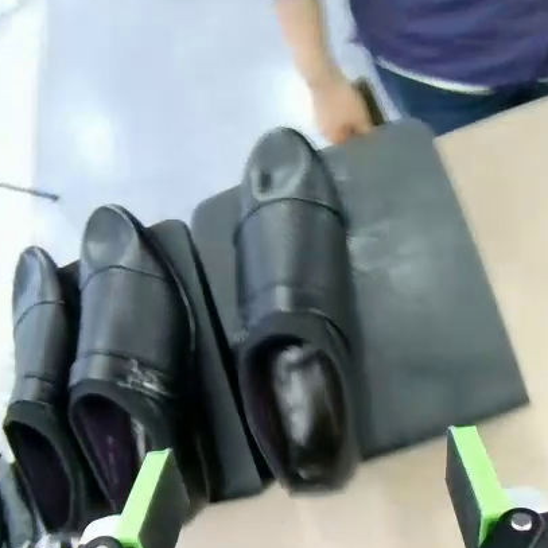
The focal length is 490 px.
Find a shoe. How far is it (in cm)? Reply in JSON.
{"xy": [295, 288], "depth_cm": 30.1}
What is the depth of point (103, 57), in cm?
211.7
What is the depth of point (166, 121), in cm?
182.8
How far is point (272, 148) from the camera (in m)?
0.354
